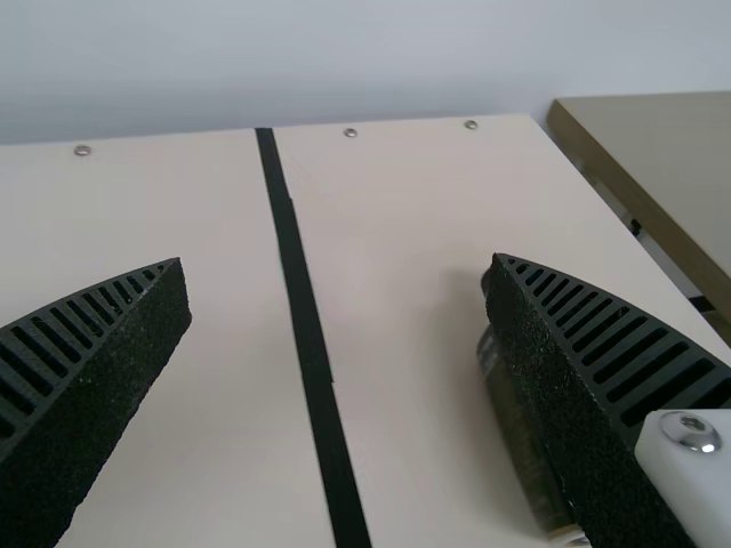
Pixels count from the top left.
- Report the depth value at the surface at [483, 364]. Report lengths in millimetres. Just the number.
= 308
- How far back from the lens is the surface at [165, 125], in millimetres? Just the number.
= 482
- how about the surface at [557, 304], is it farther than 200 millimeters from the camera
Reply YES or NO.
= NO
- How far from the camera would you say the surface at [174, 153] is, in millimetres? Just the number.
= 423
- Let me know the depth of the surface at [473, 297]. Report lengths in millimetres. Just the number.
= 354
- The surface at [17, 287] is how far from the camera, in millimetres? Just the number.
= 310
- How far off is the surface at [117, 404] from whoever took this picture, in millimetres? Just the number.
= 88
